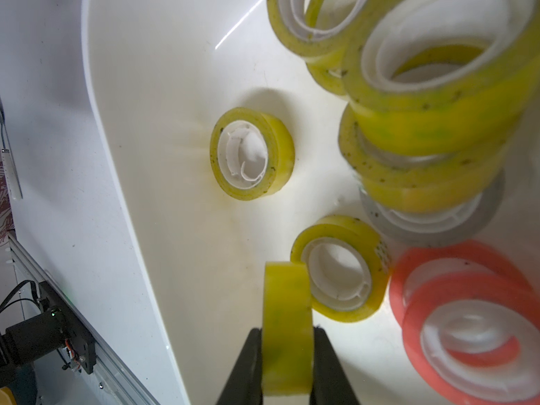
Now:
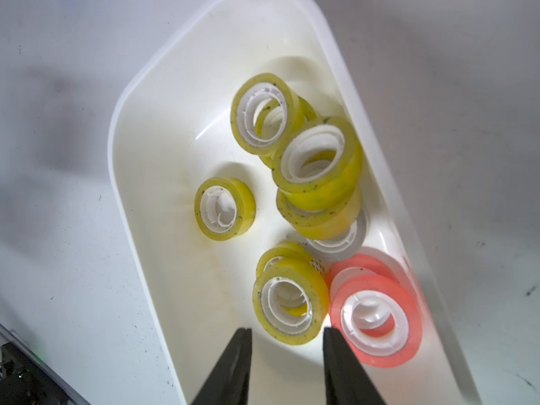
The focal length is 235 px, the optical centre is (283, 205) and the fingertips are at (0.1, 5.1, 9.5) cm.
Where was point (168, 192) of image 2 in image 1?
[176, 131]
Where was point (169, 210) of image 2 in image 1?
[176, 154]
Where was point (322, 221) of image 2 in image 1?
[441, 178]
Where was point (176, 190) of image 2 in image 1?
[186, 128]
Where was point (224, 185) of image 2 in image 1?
[252, 119]
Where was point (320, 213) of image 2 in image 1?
[437, 161]
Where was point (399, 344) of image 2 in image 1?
[526, 390]
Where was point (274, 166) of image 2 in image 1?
[346, 66]
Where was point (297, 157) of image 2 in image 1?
[392, 51]
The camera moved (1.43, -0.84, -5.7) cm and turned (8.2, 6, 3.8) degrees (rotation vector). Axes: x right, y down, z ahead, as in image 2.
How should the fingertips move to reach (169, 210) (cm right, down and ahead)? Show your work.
Same point in image 1: (176, 154)
Lens distortion: small
With the camera's turn undone = (176, 154) rotated by (-8.2, -6, -3.8) degrees = (145, 195)
Disparity in x = 145 - 169 = -24 px
Pixels from centre = 145 - 283 = -138 px
Depth = (focal length · move right - pixels from centre · move ahead) / disparity = (235 · 1.43 - (-138) · (-5.7)) / (-24) = (336.05 - 786.6) / (-24) = -450.55 / (-24) = 18.8 cm
Right of the camera = (x - centre x) · depth / focal length = (169 - 283) · 18.8 / 235 = -9.1 cm
Down from the camera = (y - centre y) · depth / focal length = (210 - 205) · 18.8 / 235 = 0.4 cm
From the fingertips = (right, down, depth) - fingertips = (-9.1, 0.4, 18.8) - (0.1, 5.1, 9.5) = (-9.2, -4.7, 9.3) cm
Between the fingers? no
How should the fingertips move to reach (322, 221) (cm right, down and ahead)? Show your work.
Same point in image 1: (441, 178)
Lens distortion: small
With the camera's turn undone = (441, 178) rotated by (-8.2, -6, -3.8) degrees = (405, 203)
Disparity in x = 405 - 322 = 83 px
Pixels from centre = 405 - 283 = 122 px
Depth = (focal length · move right - pixels from centre · move ahead) / disparity = (235 · 1.43 - 122 · (-5.7)) / 83 = (336.05 - (-695.4)) / 83 = 1031.45 / 83 = 12.4 cm
Right of the camera = (x - centre x) · depth / focal length = (322 - 283) · 12.4 / 235 = 2.1 cm
Down from the camera = (y - centre y) · depth / focal length = (221 - 205) · 12.4 / 235 = 0.8 cm
From the fingertips = (right, down, depth) - fingertips = (2.1, 0.8, 12.4) - (0.1, 5.1, 9.5) = (2.0, -4.3, 2.9) cm
Between the fingers? no
